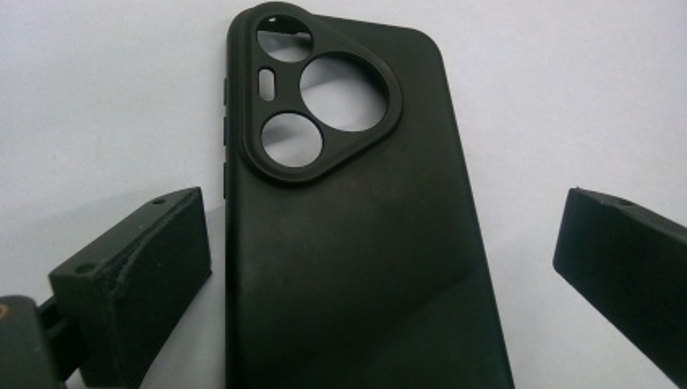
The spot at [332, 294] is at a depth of 9 centimeters.
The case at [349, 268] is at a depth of 10 centimeters.
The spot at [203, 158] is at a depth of 11 centimeters.
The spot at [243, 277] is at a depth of 9 centimeters.
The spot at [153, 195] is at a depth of 10 centimeters.
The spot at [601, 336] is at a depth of 12 centimeters.
